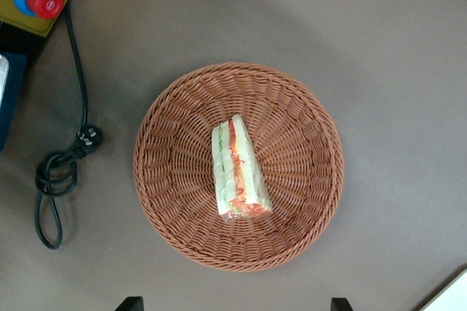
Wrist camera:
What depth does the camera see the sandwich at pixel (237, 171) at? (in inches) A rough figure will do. It's about 15 in away.
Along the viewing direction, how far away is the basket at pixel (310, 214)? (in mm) 467 mm from the camera.
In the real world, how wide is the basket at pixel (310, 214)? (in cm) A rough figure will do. 29 cm or so.
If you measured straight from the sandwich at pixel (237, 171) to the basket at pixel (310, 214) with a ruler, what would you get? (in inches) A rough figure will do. That's roughly 5 in.
